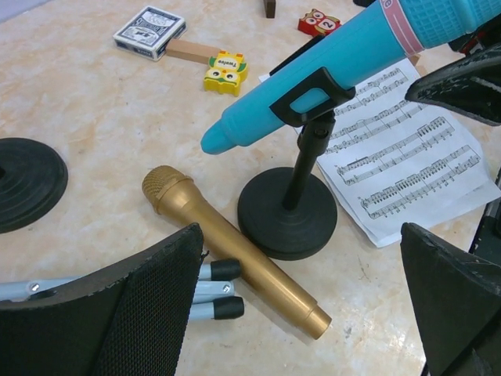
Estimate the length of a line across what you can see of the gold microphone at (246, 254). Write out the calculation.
Real size: about 22.9 cm
Edge pixels: (148, 173), (329, 323)
Apparent size = sqrt((329 - 148)^2 + (323 - 173)^2) = 235 px
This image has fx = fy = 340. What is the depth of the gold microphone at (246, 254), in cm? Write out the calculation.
Distance from the camera = focal length * real size / apparent size = 340 * 22.9 / 235 = 33.1 cm
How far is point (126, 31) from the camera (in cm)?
48.1
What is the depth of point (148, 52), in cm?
47.5
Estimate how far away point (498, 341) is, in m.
0.076
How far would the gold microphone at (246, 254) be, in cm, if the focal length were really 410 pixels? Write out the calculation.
Distance from the camera = focal length * real size / apparent size = 410 * 22.9 / 235 = 40.0 cm
